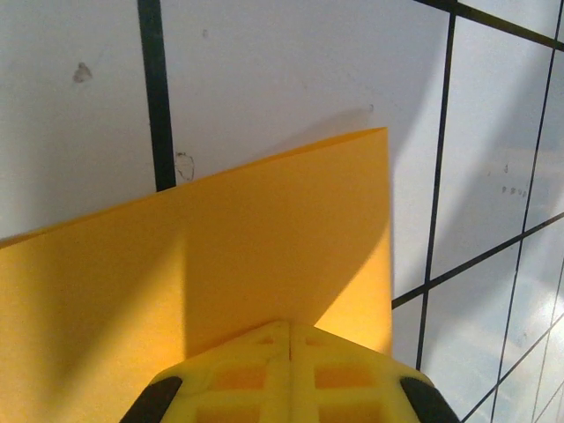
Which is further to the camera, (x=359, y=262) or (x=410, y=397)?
(x=359, y=262)

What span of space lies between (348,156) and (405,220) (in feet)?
0.13

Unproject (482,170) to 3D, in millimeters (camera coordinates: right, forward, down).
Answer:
(87, 149, -19)

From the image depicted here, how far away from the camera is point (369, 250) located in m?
0.10

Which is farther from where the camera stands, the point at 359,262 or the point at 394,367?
the point at 359,262

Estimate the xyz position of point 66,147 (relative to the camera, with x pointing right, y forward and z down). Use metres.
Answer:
(-0.034, 0.056, -0.011)

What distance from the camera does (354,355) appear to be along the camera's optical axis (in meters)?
0.07

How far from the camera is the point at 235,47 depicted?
0.230ft

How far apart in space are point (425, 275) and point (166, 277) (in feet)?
0.34

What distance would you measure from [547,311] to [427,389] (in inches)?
10.83

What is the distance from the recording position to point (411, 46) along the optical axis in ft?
0.34

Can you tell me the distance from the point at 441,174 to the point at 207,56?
97mm

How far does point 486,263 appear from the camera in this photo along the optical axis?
0.17m

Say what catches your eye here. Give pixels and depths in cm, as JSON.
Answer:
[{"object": "paper", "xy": [220, 256], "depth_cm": 7.6}]

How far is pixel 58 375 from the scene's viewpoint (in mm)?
61

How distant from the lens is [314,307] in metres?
0.10

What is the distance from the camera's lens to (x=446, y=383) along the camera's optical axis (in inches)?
6.68
